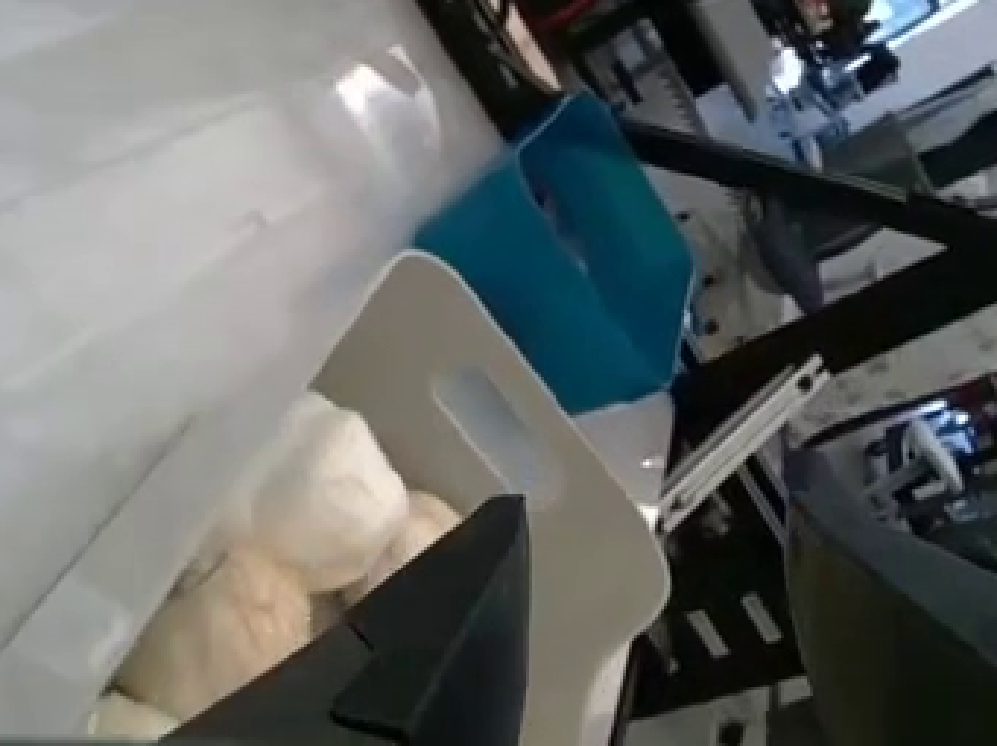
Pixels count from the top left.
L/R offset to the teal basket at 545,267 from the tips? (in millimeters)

left by 19 mm

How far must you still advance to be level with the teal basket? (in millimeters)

301 mm

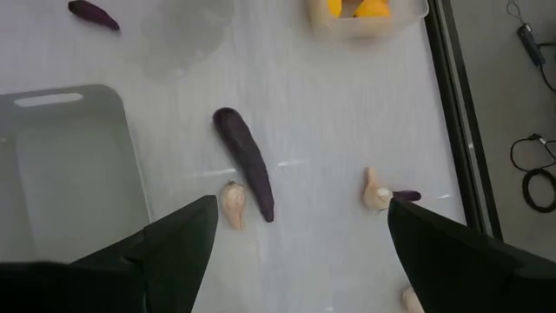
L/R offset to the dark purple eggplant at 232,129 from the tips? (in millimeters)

left by 72 mm

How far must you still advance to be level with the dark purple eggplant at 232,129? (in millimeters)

260 mm

